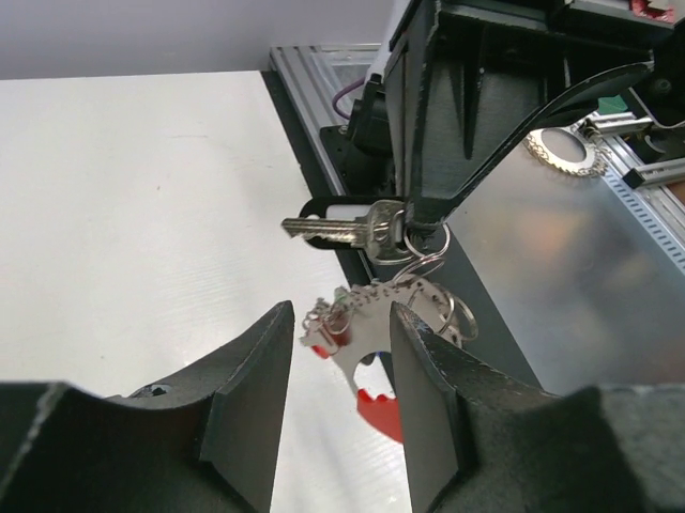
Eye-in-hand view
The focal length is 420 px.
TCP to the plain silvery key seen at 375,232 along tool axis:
3.5 centimeters
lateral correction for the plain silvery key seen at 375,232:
right
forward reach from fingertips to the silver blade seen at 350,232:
3.8 centimeters
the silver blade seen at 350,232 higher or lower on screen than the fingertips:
higher
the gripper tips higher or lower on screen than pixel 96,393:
higher
